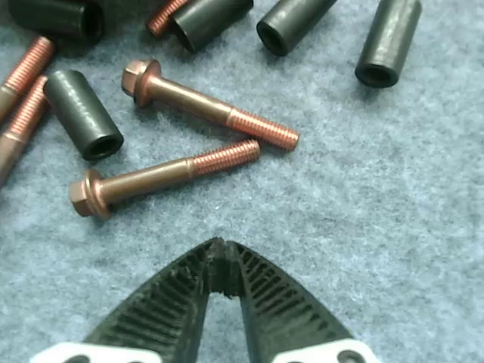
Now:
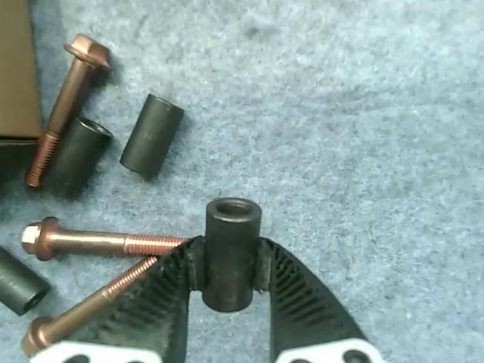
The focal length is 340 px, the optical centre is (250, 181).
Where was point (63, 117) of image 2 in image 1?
out of view
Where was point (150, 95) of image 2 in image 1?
out of view
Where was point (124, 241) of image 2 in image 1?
[230, 111]
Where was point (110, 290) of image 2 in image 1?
[195, 161]
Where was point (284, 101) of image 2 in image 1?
[439, 26]
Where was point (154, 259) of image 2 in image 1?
[255, 144]
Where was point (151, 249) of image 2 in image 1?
[257, 130]
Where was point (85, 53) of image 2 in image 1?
out of view
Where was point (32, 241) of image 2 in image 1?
[136, 74]
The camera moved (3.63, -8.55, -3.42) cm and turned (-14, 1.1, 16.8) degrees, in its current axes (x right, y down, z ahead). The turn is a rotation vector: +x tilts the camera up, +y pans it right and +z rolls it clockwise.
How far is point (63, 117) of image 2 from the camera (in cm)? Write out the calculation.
In image 1: out of view, so can't triangulate
Depth by eye ≈ 15.6 cm
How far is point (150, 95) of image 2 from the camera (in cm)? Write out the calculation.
In image 1: out of view, so can't triangulate
Depth by eye ≈ 15.1 cm
